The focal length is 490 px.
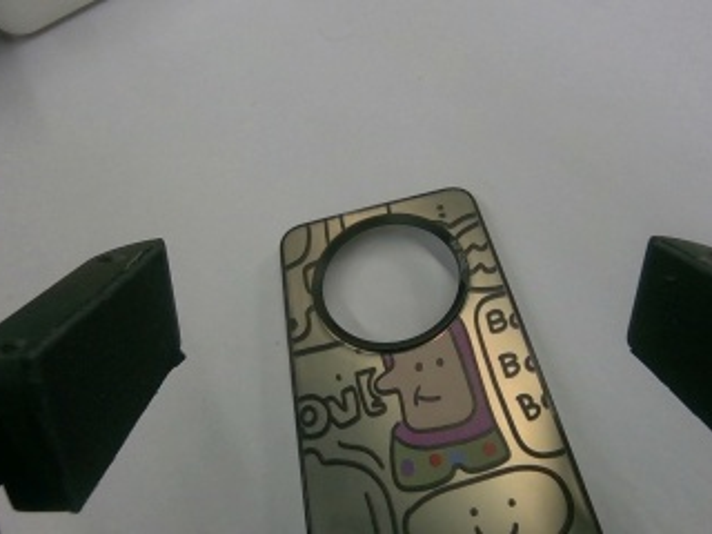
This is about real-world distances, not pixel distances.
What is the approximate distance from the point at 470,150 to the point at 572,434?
4.84 inches

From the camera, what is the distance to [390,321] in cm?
17.6

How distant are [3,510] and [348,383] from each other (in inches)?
5.02

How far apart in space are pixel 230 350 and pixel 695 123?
0.210 m

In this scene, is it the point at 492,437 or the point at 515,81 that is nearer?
the point at 492,437

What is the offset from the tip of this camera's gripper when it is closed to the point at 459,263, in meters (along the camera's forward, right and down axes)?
(0.057, 0.025, -0.008)

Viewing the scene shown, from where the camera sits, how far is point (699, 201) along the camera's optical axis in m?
0.177

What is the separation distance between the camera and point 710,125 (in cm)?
19.4

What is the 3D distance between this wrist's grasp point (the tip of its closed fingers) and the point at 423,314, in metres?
0.065

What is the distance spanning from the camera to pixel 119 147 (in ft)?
0.844

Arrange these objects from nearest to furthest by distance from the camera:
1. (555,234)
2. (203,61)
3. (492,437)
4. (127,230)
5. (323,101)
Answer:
(492,437)
(555,234)
(127,230)
(323,101)
(203,61)

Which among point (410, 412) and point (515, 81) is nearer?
point (410, 412)

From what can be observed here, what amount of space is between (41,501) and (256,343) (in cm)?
12.0

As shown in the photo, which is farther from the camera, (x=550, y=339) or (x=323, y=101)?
(x=323, y=101)

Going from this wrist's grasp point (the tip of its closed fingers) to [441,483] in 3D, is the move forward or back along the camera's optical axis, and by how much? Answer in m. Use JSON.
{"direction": "forward", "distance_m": 0.023}

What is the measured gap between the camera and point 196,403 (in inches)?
6.85

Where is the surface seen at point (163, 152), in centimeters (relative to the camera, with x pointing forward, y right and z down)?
(24.9, -9.8, -5.8)

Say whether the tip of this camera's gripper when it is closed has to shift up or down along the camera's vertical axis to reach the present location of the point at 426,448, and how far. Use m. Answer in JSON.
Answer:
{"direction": "down", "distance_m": 0.047}

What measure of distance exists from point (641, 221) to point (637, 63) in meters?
0.091

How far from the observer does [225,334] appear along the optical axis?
0.186 m

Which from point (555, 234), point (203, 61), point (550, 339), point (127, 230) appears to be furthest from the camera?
point (203, 61)

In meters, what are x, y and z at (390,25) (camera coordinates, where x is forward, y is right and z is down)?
(0.268, 0.019, -0.135)

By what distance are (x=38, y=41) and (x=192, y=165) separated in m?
0.191

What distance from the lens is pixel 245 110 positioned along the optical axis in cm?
25.3

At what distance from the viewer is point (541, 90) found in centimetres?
22.2

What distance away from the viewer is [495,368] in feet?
0.488

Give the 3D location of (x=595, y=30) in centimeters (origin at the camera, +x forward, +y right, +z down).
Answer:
(23.6, 11.9, -11.8)
